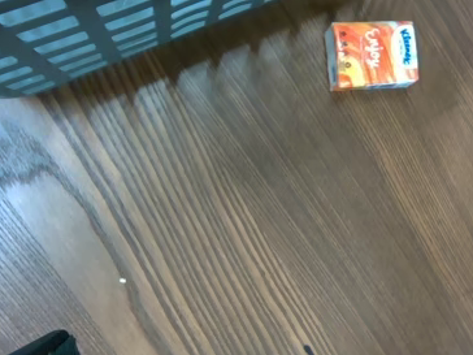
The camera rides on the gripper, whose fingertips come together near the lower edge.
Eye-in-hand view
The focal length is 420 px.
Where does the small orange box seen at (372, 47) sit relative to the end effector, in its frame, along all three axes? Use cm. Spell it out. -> right seven centimetres, up four centimetres, forward thirty centimetres
